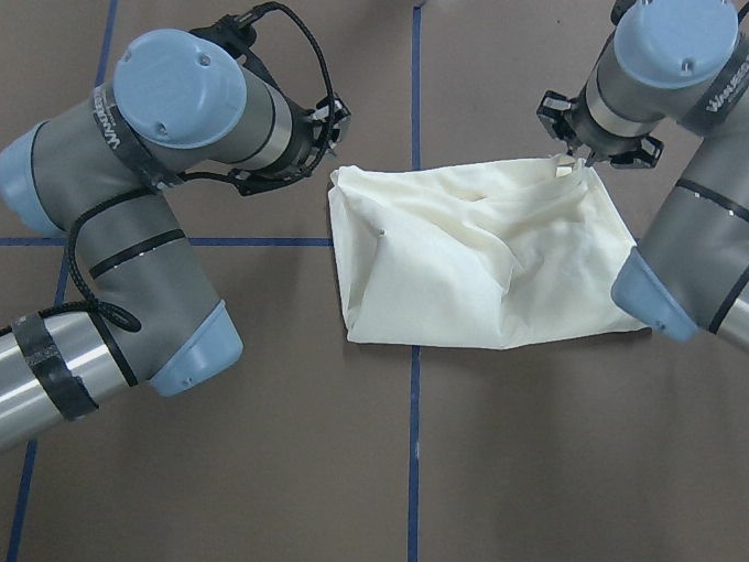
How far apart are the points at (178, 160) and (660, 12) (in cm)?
35.0
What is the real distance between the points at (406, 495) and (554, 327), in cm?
23.8
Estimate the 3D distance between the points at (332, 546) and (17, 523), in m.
0.322
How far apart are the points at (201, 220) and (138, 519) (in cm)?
34.5
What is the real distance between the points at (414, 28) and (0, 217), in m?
0.561
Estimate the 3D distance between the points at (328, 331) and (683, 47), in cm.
48.0
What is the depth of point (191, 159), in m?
0.555
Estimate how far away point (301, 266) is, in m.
0.890
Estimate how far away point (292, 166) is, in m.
0.682
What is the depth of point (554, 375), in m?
0.843
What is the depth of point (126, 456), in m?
0.804
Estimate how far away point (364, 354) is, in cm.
85.1
